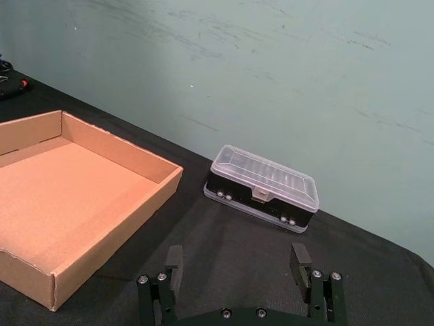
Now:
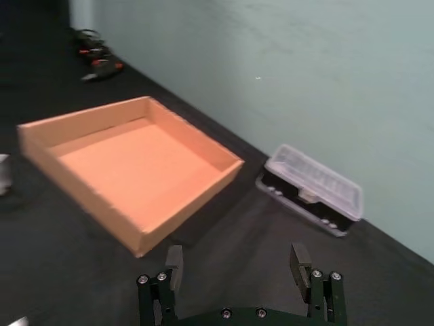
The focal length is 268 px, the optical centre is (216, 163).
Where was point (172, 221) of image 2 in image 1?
[99, 252]
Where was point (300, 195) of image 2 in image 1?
[253, 195]
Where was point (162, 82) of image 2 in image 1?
[89, 104]
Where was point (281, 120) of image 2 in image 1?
[222, 126]
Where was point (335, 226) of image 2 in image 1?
[294, 223]
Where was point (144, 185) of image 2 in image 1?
[61, 213]
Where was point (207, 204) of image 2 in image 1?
[147, 223]
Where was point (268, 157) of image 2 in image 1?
[212, 161]
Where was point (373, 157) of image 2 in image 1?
[316, 149]
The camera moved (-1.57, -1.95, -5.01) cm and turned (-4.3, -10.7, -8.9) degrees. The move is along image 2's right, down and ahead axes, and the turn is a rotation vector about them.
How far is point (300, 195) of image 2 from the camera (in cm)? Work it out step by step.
In image 1: (253, 195)
Lens distortion: small
Without the rotation = (253, 195) rotated by (4.3, 10.7, 8.9) degrees = (301, 185)
Parallax in y = 185 - 195 = -10 px
Pixels from centre = 185 - 163 = 22 px
Depth = (focal length * move down - pixels from centre * move ahead) / parallax = (268 * (-1.95) - 22 * (-5.01)) / (-10) = (-522.6 - (-110.22)) / (-10) = -412.38 / (-10) = 41.2 cm
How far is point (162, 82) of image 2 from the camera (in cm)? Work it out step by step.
In image 1: (89, 104)
Lens distortion: small
Without the rotation = (89, 104) rotated by (4.3, 10.7, 8.9) degrees = (155, 73)
Parallax in y = 73 - 82 = -9 px, too small to triangulate
Estimated depth: about 96.2 cm
